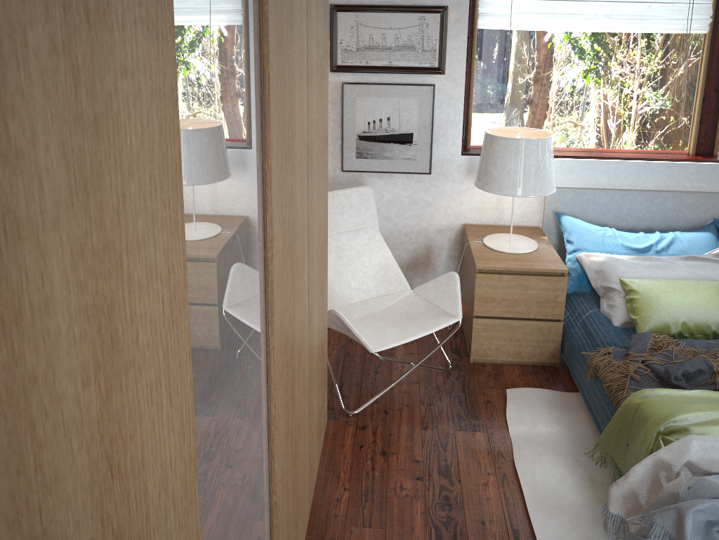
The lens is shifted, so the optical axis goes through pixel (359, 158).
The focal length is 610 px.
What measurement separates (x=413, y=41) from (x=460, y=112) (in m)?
0.47

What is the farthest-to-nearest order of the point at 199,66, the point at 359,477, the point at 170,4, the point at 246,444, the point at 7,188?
the point at 359,477
the point at 246,444
the point at 199,66
the point at 170,4
the point at 7,188

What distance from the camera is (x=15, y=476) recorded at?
375 mm

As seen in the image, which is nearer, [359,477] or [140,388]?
[140,388]

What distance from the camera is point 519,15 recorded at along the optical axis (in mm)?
3313

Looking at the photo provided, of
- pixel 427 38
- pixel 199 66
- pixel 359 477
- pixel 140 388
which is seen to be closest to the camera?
pixel 140 388

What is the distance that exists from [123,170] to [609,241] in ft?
10.0

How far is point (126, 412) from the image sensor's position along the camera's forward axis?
53 centimetres

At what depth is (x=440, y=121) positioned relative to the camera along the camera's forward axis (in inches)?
133

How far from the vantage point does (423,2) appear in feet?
10.7

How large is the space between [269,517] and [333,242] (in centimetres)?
182

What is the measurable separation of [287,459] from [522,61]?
2.61 m

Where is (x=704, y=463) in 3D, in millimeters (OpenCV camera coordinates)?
(1029, 906, 1826)

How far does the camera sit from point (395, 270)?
10.3 ft

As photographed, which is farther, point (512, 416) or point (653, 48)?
point (653, 48)

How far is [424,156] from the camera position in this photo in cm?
340

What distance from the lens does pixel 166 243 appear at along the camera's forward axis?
612 mm

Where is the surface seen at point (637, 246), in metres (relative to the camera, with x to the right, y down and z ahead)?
(1.42, 0.45, 3.13)

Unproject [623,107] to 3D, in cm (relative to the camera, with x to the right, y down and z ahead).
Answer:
(148, -29, 343)

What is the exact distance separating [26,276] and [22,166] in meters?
0.07

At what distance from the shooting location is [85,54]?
17.5 inches

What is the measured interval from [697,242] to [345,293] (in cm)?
184

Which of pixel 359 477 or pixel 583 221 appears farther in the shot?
pixel 583 221
